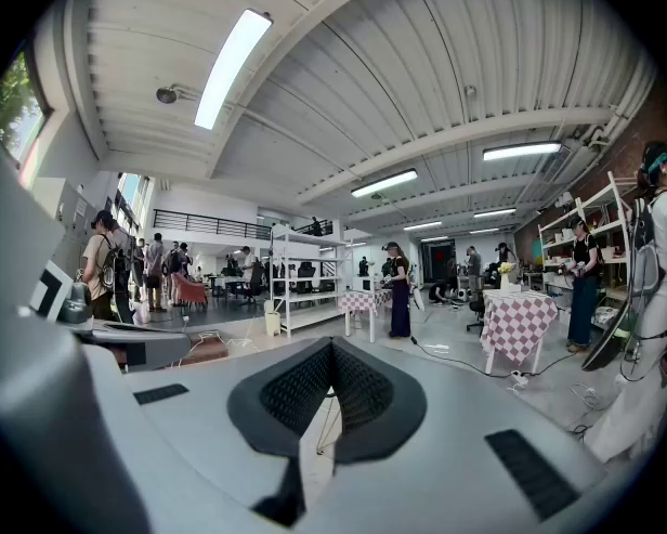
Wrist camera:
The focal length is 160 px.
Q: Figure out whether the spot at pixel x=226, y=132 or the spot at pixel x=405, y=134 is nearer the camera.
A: spot at pixel x=226, y=132
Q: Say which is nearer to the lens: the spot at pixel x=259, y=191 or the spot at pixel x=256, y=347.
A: spot at pixel x=256, y=347
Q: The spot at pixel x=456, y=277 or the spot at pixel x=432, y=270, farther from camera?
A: spot at pixel x=432, y=270
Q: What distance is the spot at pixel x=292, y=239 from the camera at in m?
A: 3.37
